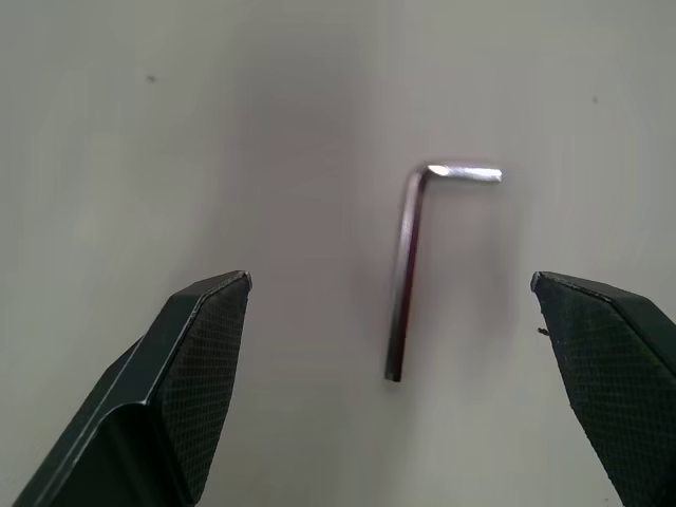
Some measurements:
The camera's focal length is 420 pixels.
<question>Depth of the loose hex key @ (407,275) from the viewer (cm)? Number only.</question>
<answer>13.1</answer>
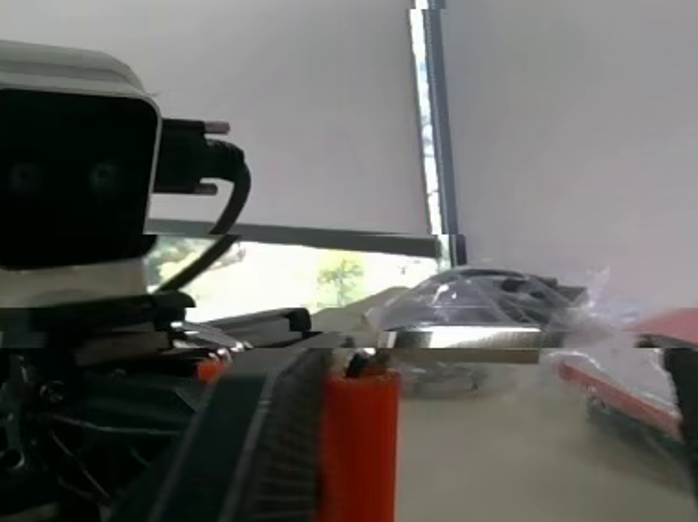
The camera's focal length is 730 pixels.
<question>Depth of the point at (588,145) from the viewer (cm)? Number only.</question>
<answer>82.5</answer>
